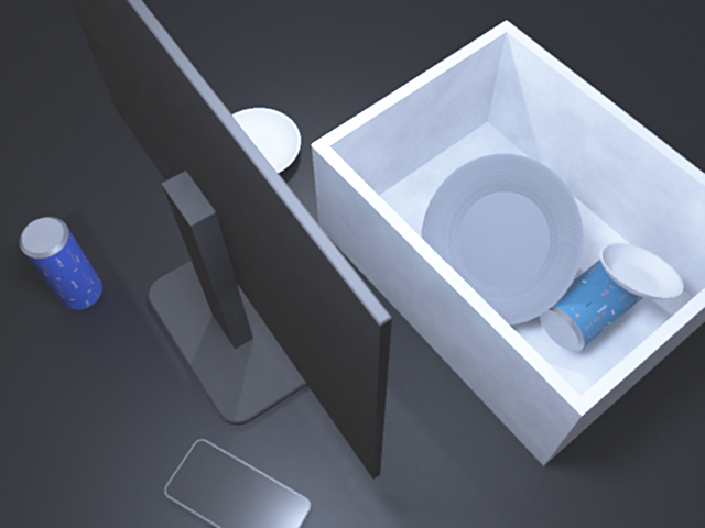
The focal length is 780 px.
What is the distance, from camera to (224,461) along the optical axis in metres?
0.845

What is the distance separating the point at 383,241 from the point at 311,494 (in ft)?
0.933

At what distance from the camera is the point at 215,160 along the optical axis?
22.48 inches

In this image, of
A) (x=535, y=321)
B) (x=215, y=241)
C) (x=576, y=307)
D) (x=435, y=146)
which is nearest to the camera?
(x=215, y=241)

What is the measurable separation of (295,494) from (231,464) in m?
0.078

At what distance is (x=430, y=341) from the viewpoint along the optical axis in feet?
2.992

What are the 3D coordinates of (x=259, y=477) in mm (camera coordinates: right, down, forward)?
(-100, 231, 836)

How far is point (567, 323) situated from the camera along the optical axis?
0.862m

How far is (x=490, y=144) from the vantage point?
1.062 m

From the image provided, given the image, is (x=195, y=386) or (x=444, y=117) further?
(x=444, y=117)

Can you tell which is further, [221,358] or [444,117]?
[444,117]

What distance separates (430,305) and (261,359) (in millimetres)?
209

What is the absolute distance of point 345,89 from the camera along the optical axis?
1.119 meters

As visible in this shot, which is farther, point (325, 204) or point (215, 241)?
point (325, 204)

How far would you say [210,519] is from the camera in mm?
815

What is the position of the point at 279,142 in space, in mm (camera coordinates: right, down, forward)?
(-101, -167, 1067)

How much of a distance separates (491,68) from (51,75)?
640 mm

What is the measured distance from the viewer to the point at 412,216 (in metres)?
1.006

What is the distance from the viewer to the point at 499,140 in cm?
106.6

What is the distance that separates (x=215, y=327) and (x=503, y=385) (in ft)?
1.132

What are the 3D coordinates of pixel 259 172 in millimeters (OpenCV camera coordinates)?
(-57, -56, 474)

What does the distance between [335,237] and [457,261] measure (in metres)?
0.155

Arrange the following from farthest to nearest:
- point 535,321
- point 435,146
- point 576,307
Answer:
1. point 435,146
2. point 535,321
3. point 576,307
